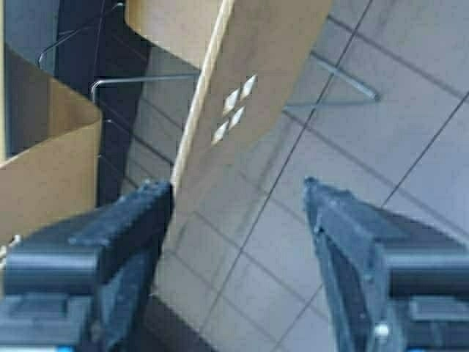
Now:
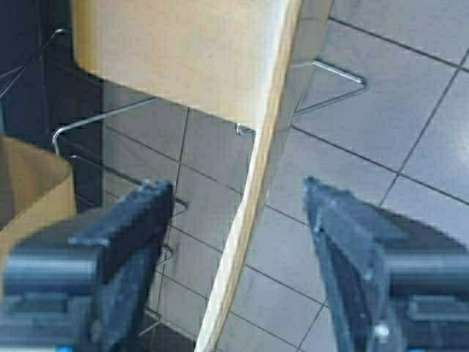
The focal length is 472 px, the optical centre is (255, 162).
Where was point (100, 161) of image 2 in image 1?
[131, 130]
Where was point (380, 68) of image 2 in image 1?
[394, 87]
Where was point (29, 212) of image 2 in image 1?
[58, 140]
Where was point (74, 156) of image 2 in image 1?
[109, 121]
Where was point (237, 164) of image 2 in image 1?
[251, 155]
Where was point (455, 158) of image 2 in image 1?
[448, 184]
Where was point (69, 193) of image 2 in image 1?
[95, 134]
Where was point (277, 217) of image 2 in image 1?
[277, 212]
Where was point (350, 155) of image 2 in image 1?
[354, 165]
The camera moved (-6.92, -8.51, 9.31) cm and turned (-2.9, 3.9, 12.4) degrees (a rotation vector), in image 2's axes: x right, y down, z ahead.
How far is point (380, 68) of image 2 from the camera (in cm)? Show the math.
Same point in image 1: (394, 87)
Lens distortion: small
Corrected for the turn = (394, 87) rotated by (2.9, -3.9, -12.4) degrees = (340, 39)
Disparity in x = 340 - 380 = -40 px
Pixels from centre = 340 - 255 = 85 px
Depth = (focal length * move right - pixels from centre * move ahead) / disparity = (472 * (-6.92) - 85 * 9.31) / (-40) = (-3266.24 - 791.35) / (-40) = -4057.59 / (-40) = 101.4 cm
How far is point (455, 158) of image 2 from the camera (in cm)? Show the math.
Same point in image 1: (448, 184)
Lens distortion: small
Corrected for the turn = (448, 184) rotated by (2.9, -3.9, -12.4) degrees = (410, 122)
Disparity in x = 410 - 455 = -45 px
Pixels from centre = 410 - 255 = 155 px
Depth = (focal length * move right - pixels from centre * move ahead) / disparity = (472 * (-6.92) - 155 * 9.31) / (-45) = (-3266.24 - 1443.05) / (-45) = -4709.29 / (-45) = 104.7 cm
